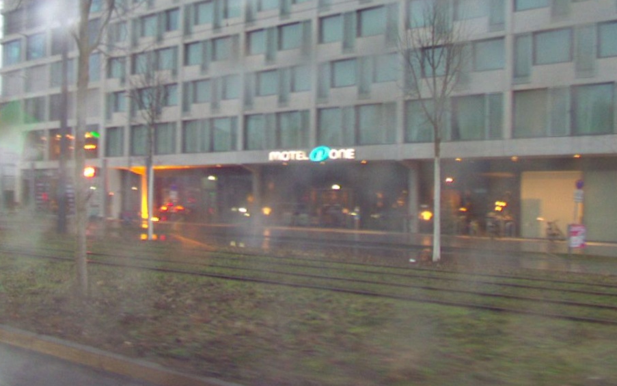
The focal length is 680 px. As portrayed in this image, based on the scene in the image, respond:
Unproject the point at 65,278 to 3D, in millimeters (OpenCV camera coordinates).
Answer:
(-3932, 1360, 10591)

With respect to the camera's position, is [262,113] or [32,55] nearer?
[262,113]

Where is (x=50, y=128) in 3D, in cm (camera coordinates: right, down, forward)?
(-2438, -597, 6150)

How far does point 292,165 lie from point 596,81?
18069 mm

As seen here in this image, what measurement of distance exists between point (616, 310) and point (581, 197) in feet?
71.1

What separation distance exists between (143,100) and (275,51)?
23.7 metres

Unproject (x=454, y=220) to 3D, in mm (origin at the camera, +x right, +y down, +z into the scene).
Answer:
(7687, 1450, 39479)

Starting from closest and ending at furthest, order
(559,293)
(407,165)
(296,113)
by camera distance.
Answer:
(559,293), (407,165), (296,113)

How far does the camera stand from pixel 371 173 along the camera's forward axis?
4397 centimetres

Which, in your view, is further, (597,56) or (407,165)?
(407,165)

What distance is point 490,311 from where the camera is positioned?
8855mm

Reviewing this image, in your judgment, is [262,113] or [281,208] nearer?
[262,113]

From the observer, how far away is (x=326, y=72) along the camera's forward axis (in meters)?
43.4

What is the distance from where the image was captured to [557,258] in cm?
2936

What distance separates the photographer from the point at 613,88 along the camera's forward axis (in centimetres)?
3545

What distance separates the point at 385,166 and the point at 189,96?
15.3 m

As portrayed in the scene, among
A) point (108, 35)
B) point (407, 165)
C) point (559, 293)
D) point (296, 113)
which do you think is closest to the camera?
point (108, 35)

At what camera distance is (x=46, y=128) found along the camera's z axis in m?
61.8

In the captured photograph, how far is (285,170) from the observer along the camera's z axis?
156 feet

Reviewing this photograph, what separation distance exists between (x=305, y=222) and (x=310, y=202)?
1097cm

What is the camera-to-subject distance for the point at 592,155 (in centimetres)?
3689

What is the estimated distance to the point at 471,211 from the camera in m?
42.3

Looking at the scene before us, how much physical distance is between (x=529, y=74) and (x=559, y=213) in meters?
9.68
